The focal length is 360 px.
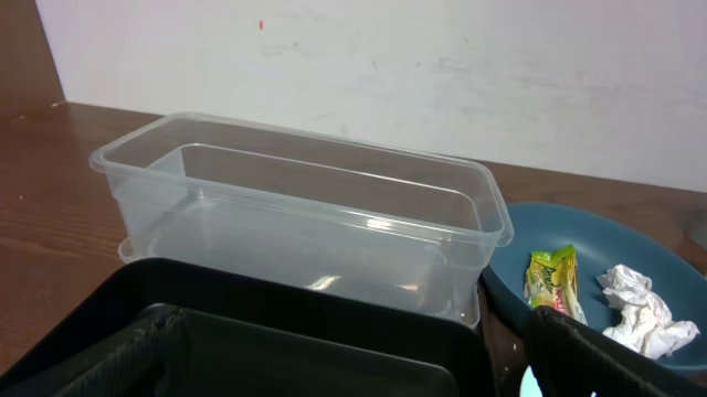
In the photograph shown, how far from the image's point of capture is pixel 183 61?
22.39 inches

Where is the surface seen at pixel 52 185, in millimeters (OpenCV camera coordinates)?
(-362, -16, 422)

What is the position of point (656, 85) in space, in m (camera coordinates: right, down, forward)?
(0.446, -0.169, 0.527)

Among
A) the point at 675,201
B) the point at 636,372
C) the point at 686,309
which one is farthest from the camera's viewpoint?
the point at 675,201

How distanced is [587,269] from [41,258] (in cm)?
53.9

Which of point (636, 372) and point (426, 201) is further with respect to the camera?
point (426, 201)

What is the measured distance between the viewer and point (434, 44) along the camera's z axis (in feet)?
1.713

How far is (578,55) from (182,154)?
1.799ft

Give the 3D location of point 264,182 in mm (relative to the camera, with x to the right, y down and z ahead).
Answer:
(-109, -20, 425)

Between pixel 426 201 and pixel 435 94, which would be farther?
pixel 435 94

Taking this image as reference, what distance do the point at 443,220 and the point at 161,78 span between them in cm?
51.2

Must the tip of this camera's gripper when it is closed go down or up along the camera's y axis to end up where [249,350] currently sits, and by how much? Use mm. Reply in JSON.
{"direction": "down", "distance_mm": 76}

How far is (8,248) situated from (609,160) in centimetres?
80.0

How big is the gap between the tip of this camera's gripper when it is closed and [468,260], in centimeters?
18.4

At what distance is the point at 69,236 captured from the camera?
1.159 feet

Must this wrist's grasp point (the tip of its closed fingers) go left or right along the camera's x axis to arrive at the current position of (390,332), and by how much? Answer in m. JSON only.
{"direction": "right", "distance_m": 0.026}

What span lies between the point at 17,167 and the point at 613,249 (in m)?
0.712

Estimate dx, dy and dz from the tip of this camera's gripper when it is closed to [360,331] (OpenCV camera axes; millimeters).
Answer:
(4, 65, 173)

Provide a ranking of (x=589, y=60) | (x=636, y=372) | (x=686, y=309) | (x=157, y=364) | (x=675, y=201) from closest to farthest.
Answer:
(x=636, y=372)
(x=157, y=364)
(x=686, y=309)
(x=589, y=60)
(x=675, y=201)

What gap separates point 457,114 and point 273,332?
44.4cm

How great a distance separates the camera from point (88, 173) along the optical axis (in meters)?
0.453

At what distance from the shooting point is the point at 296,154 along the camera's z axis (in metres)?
0.394

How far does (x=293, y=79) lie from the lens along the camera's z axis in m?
0.567

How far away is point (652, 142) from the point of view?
57.2cm

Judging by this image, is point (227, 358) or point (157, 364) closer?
point (157, 364)

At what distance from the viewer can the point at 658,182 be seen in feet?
1.987

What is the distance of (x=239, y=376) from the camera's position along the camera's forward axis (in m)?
0.243
